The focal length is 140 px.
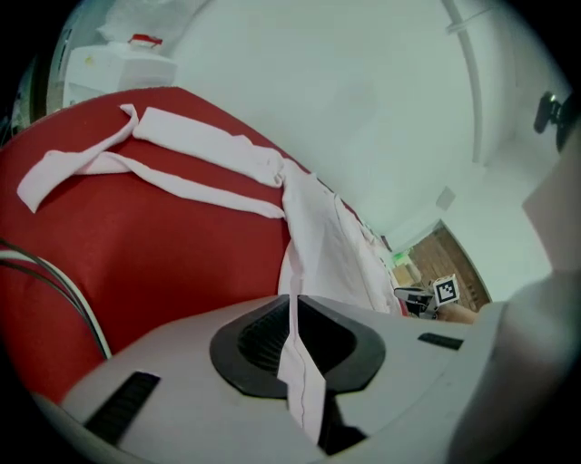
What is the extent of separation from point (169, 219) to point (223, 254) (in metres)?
0.06

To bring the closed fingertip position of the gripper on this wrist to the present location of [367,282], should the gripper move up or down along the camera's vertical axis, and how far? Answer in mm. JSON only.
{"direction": "down", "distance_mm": 84}

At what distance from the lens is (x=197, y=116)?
245 mm

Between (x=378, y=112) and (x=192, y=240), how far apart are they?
83.5 centimetres

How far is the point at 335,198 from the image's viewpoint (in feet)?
2.14

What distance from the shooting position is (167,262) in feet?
0.28

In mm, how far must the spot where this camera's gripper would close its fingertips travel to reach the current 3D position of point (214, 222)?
117

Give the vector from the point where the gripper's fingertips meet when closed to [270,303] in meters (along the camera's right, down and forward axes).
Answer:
(-0.025, 0.001, -0.016)

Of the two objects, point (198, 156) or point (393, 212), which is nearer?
point (198, 156)

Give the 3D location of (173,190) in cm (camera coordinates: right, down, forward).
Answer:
(-12.8, -4.2, 11.7)

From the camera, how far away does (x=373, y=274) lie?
1.264ft

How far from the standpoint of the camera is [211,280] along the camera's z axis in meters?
0.10

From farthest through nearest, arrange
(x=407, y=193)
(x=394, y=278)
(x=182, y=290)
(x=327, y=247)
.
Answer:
(x=407, y=193) → (x=394, y=278) → (x=327, y=247) → (x=182, y=290)

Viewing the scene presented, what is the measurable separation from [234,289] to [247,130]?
1.734ft

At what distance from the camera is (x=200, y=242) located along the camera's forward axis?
4.58 inches

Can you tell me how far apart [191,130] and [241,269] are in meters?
0.27

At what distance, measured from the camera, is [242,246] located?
148 mm

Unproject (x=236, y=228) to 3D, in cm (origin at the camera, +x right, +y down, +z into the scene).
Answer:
(-6.8, -0.1, 15.7)

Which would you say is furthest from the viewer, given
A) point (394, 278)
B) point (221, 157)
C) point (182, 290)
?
point (394, 278)

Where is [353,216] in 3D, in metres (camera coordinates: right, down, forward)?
(0.309, -0.069, 0.675)

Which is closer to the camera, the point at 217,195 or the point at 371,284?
the point at 217,195

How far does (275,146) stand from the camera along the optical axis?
1.749 ft

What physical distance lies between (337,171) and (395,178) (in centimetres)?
46.0

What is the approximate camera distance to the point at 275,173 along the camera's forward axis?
0.30m

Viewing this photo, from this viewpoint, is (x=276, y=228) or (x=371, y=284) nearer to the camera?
(x=276, y=228)

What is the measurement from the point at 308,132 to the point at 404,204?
1027mm

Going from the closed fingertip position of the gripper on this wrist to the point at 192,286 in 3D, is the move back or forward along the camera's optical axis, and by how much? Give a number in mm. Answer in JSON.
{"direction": "back", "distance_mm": 19}
